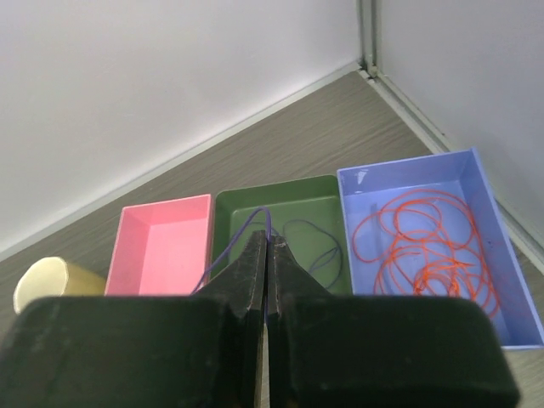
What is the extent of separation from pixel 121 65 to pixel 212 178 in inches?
8.68

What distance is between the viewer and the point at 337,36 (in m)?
0.582

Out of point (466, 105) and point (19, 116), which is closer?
point (466, 105)

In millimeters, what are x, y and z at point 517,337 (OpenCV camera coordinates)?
(254, 140, 343)

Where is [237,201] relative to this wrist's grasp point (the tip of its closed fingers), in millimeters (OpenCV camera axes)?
(-52, -22, 363)

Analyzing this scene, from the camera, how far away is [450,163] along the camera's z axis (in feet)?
1.390

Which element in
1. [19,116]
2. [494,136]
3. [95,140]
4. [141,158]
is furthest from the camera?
[141,158]

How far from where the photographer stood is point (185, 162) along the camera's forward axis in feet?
2.033

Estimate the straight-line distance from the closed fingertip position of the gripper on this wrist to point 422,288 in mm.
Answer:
327

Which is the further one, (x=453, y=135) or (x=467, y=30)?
(x=453, y=135)

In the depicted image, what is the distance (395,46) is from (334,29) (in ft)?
0.354

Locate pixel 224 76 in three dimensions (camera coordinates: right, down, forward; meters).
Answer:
(-0.081, -0.214, 0.557)

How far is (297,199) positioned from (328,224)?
62 mm

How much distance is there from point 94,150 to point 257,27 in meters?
0.341

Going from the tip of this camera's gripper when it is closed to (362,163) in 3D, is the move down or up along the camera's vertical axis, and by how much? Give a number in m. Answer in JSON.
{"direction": "up", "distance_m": 0.080}

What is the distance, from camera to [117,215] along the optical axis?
1.990ft

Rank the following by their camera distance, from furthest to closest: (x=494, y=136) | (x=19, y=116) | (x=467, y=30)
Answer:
(x=19, y=116) → (x=494, y=136) → (x=467, y=30)

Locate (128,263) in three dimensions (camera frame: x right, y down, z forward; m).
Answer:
(-0.219, 0.092, 0.502)

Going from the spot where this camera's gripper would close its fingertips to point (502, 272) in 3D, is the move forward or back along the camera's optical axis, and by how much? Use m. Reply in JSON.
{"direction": "forward", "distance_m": 0.210}

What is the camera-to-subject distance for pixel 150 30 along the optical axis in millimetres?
456

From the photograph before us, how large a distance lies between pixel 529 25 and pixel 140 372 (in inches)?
16.53

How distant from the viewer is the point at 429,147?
19.59 inches

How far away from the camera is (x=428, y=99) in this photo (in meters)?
0.529

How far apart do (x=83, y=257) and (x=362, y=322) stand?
654 millimetres

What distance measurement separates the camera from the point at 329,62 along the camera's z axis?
620 millimetres

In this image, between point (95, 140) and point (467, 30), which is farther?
point (95, 140)

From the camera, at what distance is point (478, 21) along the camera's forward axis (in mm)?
361
